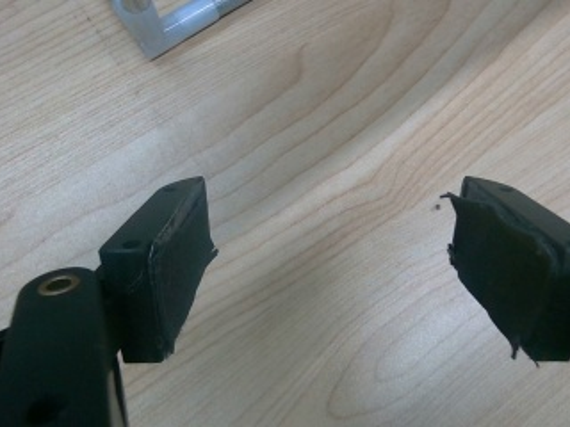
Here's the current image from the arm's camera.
Q1. How far does the camera sit from the spot at [205, 25]? Roughly is fine.
A1. 168 mm

Q2. How far back from the lens is the spot at [89, 109]? Roughly is fine.
A2. 162 mm

Q3. What's the straight distance from the spot at [268, 112] over to the spot at [346, 233]? Roughly is fine.
A3. 60 mm

Q4. Depth order question: does the spot at [394, 32] come after the spot at [223, 346] going away from the camera?
A4. yep

Q5. For this image, determine the depth of the spot at [257, 242]. Roughly is fine.
A5. 152 mm

Q6. How far into the scene is the spot at [268, 112], counting from the camera? Roughly is fine.
A6. 163 mm

Q7. how far away is the spot at [89, 109] from the spot at [205, 25]
Roughly is fine.
A7. 60 mm

Q8. does the spot at [346, 233] exceed 300 mm in distance from the camera
A8. nope

